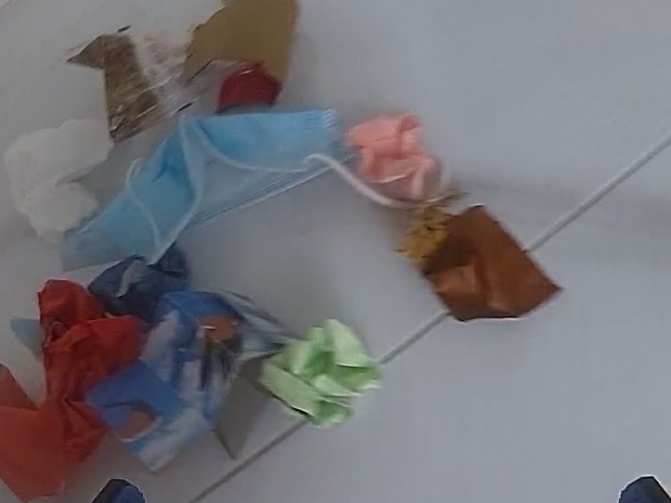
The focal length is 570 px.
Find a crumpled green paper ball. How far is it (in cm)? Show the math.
Position in the image: (322, 373)
Opposite edges: (283, 407), (362, 343)
Size in the image = √((362 - 283)² + (407 - 343)²) = 102 px
Actual size ≈ 3.9 cm
Depth = focal length × actual size / size in the image = 570 × 3.9 / 102 = 21.8 cm
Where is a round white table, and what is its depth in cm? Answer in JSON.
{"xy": [614, 104], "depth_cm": 27.0}
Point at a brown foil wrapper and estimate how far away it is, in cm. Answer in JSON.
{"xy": [489, 266], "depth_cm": 23.0}
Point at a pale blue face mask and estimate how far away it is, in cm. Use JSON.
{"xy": [206, 178], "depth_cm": 26.4}
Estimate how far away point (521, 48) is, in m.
0.298
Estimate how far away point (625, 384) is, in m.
0.215
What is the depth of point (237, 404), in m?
0.245
